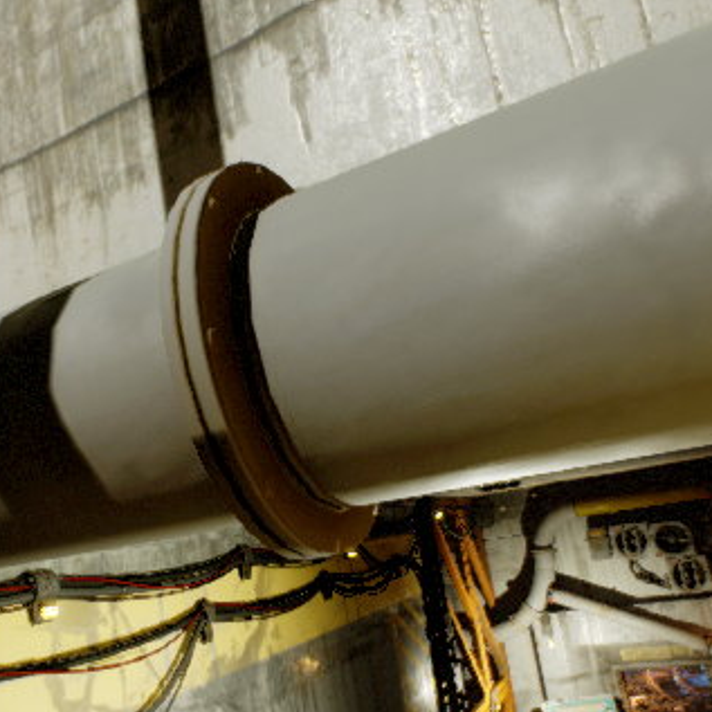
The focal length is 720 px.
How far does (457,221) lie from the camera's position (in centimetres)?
89

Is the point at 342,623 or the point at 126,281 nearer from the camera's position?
the point at 126,281

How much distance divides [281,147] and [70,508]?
967 mm

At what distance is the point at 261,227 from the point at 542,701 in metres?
18.7

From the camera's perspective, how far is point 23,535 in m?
1.20

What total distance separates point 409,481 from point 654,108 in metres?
0.52

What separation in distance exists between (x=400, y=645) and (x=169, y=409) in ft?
38.0

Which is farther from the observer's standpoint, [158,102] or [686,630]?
[686,630]

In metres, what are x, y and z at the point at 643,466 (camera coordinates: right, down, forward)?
(6.24, 2.56, 16.72)

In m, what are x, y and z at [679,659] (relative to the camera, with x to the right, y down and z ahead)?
(7.46, 7.19, 17.20)

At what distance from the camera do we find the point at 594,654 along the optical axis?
17.6 metres

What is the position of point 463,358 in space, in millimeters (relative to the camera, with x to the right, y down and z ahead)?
(122, 9, 880)

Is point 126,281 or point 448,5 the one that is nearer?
point 126,281

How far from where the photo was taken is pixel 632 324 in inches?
32.6

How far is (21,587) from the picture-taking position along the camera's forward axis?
184 inches

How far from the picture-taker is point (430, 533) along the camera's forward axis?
1481 cm

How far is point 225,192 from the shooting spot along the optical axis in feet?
3.47

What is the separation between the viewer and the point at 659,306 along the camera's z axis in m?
0.81

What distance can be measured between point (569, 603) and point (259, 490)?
60.1ft

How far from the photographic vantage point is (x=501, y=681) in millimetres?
17213

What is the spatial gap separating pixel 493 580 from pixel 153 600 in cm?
1422

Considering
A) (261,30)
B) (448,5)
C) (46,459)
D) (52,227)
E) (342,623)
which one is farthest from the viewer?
(342,623)

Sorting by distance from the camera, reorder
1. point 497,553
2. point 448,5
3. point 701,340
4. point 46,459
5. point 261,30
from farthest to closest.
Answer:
point 497,553, point 261,30, point 448,5, point 46,459, point 701,340
